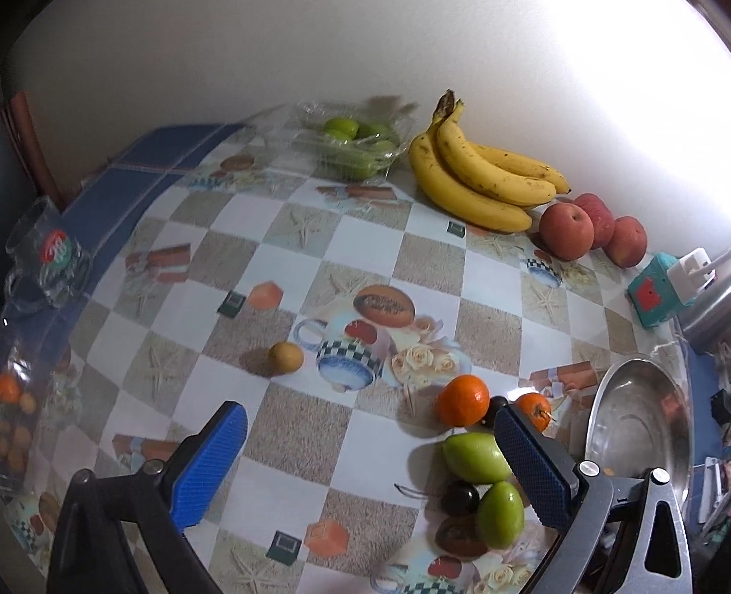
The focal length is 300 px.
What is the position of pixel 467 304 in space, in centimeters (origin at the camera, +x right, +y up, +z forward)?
(9.6, -0.6, 27.0)

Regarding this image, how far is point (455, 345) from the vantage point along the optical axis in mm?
248

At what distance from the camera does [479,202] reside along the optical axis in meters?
0.31

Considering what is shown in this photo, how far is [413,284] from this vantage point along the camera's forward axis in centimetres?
27.7

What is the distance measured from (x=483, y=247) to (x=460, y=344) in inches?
4.93

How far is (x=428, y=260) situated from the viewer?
11.53 inches

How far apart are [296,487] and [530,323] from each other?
256 millimetres

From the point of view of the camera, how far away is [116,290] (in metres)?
0.24

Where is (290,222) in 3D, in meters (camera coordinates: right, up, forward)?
(-0.079, 0.080, 0.305)

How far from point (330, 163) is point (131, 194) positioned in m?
0.31

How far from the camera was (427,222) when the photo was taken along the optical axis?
0.32 meters

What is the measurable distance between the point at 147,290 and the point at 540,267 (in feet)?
1.43

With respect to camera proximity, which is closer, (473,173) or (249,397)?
(249,397)

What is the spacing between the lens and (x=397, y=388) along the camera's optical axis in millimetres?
225

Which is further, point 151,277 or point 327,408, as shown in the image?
point 151,277

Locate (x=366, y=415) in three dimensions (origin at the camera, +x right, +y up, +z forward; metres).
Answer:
(0.000, -0.088, 0.211)

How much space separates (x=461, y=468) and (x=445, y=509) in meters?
0.04

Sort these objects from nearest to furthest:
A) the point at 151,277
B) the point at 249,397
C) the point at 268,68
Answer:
the point at 249,397
the point at 151,277
the point at 268,68

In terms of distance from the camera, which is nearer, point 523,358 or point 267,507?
point 267,507

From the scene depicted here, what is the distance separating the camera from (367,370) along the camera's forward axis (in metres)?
0.23

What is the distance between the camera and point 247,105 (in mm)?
419

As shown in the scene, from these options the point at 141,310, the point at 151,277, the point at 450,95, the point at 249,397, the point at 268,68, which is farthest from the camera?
the point at 268,68

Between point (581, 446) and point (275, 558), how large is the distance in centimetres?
27.9
